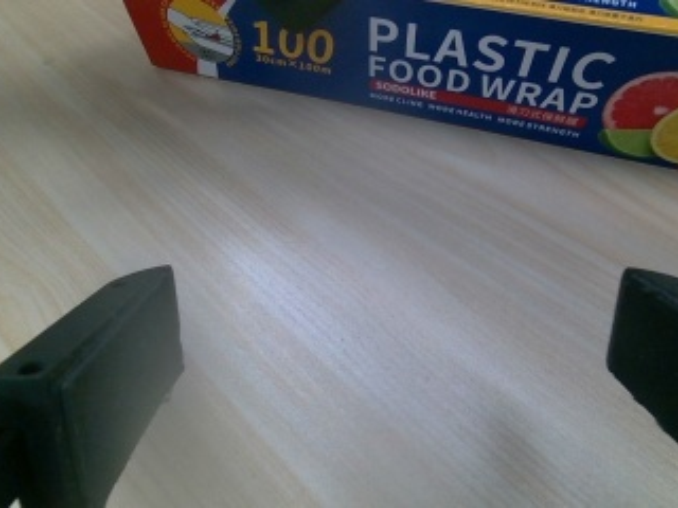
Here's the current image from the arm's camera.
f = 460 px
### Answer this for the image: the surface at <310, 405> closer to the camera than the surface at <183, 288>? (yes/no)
yes

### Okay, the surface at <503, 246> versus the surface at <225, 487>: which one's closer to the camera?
the surface at <225, 487>

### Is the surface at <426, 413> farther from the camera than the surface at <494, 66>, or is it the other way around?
the surface at <494, 66>

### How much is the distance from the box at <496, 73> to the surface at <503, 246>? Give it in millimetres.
66 mm

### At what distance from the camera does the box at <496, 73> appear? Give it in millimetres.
170 mm

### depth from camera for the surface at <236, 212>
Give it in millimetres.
176 mm

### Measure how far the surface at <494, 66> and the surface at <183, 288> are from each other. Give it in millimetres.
138 mm

